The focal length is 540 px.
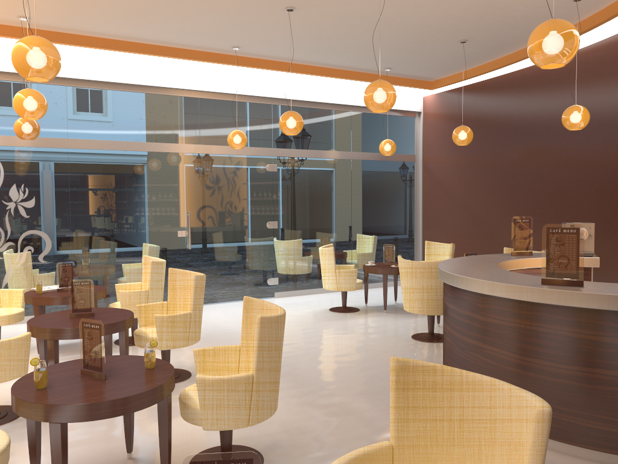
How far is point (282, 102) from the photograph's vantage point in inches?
370

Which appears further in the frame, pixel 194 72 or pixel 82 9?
pixel 194 72

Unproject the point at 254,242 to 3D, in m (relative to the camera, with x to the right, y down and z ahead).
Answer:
(-0.94, 0.18, 9.27)

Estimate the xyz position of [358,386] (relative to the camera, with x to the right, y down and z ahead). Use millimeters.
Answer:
(448, 1406, 4880)

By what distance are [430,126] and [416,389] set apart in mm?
9095

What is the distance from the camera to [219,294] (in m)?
9.00

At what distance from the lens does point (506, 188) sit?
898cm

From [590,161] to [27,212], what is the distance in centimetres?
789

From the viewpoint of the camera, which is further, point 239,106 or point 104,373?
point 239,106

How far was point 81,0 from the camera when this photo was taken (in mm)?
6117

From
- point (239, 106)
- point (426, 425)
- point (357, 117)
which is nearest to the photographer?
point (426, 425)

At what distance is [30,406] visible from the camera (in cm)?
270

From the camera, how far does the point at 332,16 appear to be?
6700mm

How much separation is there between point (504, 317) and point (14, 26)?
273 inches

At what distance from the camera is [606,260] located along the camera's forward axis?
7.09 meters

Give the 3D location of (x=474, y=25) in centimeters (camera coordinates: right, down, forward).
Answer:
(218, -273, 706)

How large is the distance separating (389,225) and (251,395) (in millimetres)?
7816

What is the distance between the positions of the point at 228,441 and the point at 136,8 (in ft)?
17.1

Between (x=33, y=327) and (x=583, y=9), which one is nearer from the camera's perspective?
(x=33, y=327)

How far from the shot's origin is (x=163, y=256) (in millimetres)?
8527

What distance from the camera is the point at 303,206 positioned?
9699mm

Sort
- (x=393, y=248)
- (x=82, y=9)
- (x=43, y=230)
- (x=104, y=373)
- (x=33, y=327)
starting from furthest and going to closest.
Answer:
(x=393, y=248) > (x=43, y=230) > (x=82, y=9) > (x=33, y=327) > (x=104, y=373)

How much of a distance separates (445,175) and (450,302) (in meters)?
6.26
